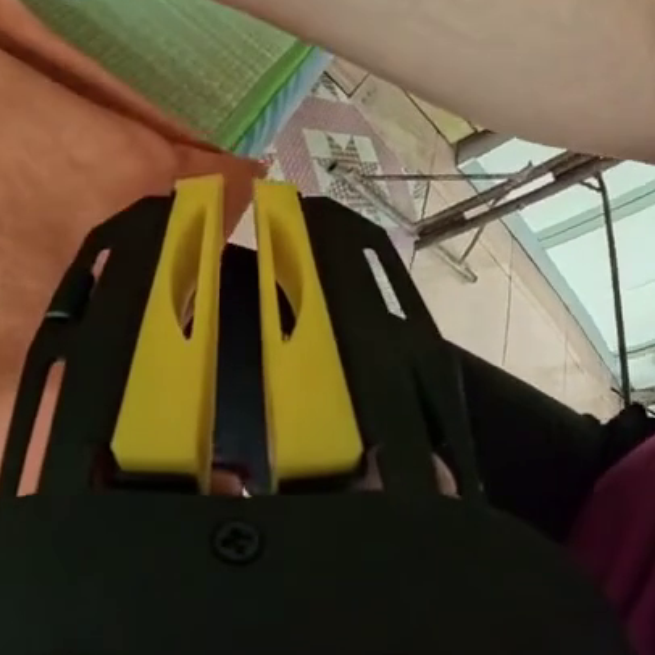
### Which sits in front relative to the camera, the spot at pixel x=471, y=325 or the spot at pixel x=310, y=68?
the spot at pixel x=310, y=68

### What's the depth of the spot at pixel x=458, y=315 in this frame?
about 2448 millimeters

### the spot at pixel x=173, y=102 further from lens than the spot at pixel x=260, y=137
no

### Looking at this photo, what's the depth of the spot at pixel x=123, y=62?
about 414 millimeters

